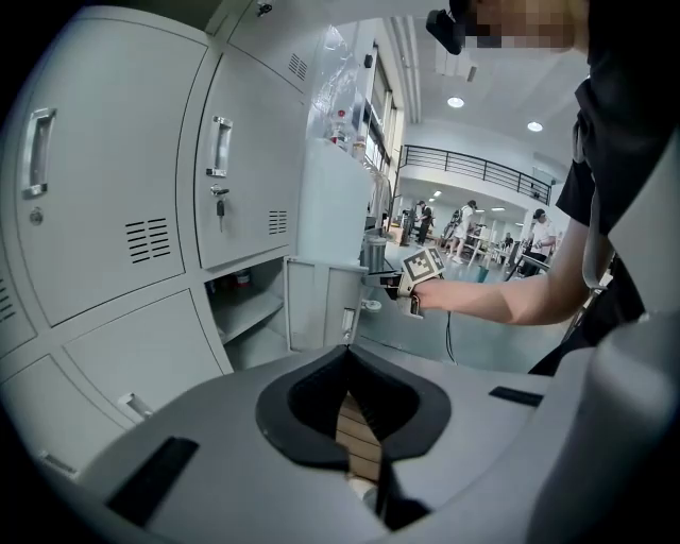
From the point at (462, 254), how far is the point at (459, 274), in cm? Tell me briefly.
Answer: ~164.3 centimetres
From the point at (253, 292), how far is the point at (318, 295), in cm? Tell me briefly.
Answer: ~31.1 centimetres
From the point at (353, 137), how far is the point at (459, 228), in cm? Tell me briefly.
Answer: ~404.0 centimetres
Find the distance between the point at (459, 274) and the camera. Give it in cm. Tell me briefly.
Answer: Roughly 256.6 centimetres.
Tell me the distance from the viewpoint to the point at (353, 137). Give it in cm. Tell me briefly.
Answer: Its depth is about 63.2 centimetres.
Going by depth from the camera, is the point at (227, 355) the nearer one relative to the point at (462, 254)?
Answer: yes
